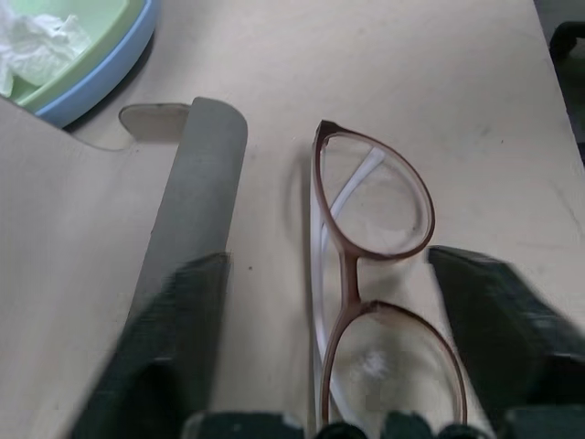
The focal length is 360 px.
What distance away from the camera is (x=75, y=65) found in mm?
170

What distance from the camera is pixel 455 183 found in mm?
132

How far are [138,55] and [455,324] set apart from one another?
7.90 inches

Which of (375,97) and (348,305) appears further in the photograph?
(375,97)

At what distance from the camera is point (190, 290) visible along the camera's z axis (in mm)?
78

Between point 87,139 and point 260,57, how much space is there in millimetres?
96

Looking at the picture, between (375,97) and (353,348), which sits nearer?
(353,348)

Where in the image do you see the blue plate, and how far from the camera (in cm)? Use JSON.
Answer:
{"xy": [101, 86], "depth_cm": 18.3}

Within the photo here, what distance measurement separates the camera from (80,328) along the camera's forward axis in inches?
5.37

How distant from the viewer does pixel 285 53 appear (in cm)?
17.3

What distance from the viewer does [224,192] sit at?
13.3 centimetres

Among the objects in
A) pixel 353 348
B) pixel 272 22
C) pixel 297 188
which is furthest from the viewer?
pixel 272 22

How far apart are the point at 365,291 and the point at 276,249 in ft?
0.12

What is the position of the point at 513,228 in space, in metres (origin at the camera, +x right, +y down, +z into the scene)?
(0.076, 0.002, 0.122)

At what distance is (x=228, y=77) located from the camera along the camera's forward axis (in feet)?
0.57

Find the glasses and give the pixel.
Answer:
(341,266)

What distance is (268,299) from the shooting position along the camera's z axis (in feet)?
0.41

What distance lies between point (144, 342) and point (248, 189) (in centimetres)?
9.1

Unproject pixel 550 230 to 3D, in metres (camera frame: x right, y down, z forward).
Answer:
(0.087, 0.003, 0.120)
